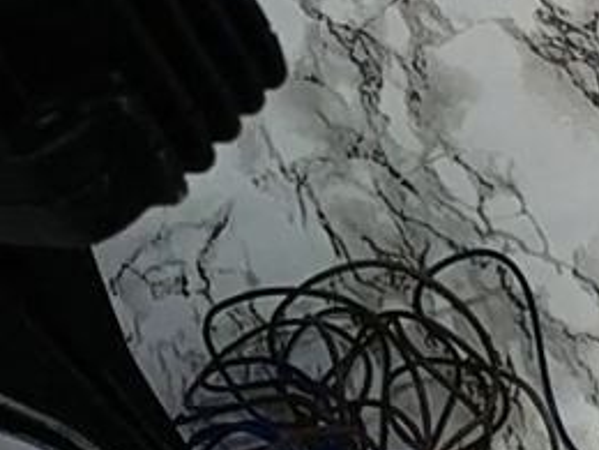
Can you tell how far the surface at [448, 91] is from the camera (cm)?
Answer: 26 cm
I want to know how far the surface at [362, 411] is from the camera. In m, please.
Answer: 0.21 m
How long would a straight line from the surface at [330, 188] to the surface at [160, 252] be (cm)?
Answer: 6 cm
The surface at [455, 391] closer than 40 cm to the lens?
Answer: yep
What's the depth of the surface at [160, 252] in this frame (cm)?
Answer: 25 cm
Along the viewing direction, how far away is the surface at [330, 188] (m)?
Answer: 0.25 m
